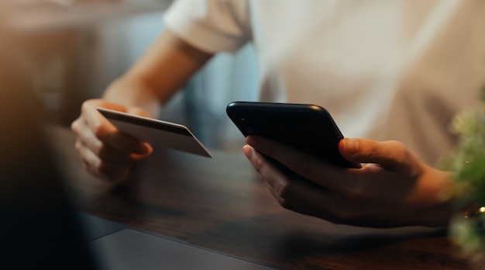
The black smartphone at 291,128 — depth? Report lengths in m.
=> 0.624 meters
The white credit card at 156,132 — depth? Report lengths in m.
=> 0.725 meters
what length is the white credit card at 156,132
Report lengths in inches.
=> 3.8 inches
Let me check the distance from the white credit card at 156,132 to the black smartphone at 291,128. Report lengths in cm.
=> 14.3 centimeters
